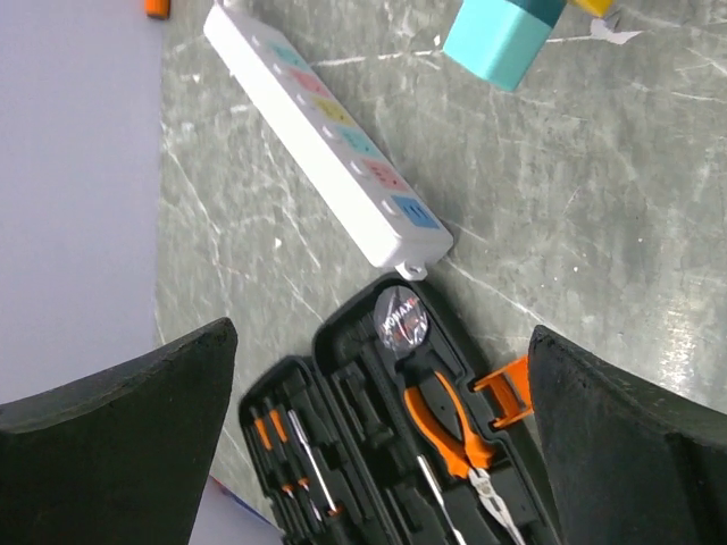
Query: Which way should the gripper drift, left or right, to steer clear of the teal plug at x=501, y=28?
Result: left
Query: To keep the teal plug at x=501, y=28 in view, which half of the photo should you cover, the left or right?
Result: left
